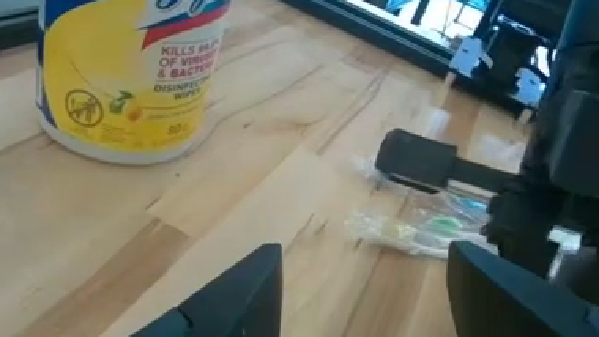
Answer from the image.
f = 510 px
Q1. What's the depth to the surface at (445, 122)?
A) 31.4 centimetres B) 55.7 centimetres
A1. B) 55.7 centimetres

Q2. Where along the depth axis is the surface at (327, 51), counting from the camera?
A) 62.0 centimetres B) 124.5 centimetres
A2. A) 62.0 centimetres

Q3. The surface at (393, 200) from the surface at (52, 170), distance?
A) 24.1 centimetres B) 48.0 centimetres
A3. A) 24.1 centimetres

Q4. Depth of the surface at (336, 62) from the viewer?
A) 115.6 centimetres B) 60.0 centimetres
A4. B) 60.0 centimetres

